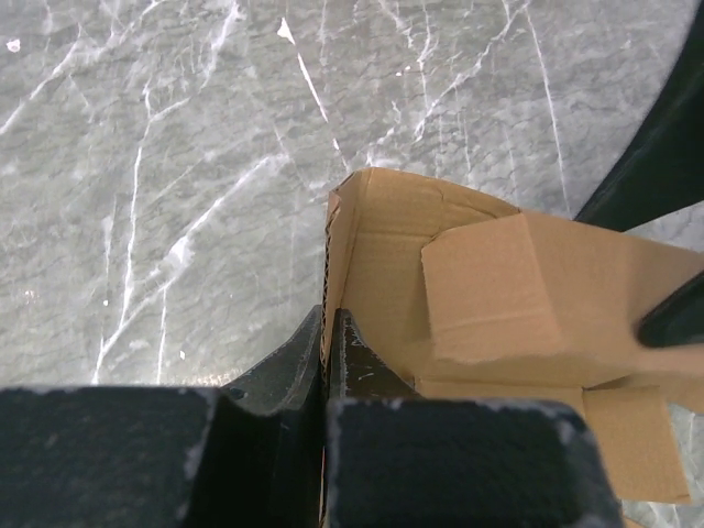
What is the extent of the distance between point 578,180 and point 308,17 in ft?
0.782

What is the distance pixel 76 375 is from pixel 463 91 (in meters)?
0.314

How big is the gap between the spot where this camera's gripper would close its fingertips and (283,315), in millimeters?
98

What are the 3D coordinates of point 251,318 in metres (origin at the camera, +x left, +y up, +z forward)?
(0.055, -0.028, 0.238)

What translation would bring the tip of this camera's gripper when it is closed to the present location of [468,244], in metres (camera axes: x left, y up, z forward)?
(-0.050, 0.026, 0.012)

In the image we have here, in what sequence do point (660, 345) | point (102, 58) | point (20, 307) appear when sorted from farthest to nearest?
1. point (102, 58)
2. point (20, 307)
3. point (660, 345)

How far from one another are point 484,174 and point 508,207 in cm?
14.3

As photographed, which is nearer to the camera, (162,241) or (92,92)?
(162,241)

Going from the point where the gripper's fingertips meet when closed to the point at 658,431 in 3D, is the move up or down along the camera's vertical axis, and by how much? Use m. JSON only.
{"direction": "down", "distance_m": 0.066}

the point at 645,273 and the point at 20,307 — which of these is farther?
the point at 20,307

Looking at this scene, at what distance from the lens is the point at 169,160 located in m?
0.264

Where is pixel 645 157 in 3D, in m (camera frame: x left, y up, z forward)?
(-0.119, 0.044, 0.172)

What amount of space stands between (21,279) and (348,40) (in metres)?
0.269

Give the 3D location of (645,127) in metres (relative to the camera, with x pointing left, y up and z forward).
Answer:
(-0.120, 0.057, 0.174)

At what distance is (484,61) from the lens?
345 mm

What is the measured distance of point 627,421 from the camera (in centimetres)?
22.8

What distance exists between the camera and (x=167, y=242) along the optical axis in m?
0.245

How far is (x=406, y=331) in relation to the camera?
0.630 feet

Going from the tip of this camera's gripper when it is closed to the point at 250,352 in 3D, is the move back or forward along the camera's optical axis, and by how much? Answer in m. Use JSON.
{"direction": "forward", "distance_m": 0.081}

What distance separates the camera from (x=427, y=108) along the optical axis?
31.6 cm

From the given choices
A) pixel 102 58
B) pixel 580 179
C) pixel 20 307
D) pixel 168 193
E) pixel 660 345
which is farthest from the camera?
pixel 580 179

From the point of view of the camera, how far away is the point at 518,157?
1.028 ft

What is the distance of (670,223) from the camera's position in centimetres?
31.6

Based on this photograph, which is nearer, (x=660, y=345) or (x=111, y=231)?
(x=660, y=345)

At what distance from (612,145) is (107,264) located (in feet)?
1.201

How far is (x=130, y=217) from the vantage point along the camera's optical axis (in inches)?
9.71

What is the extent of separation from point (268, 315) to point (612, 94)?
337 mm
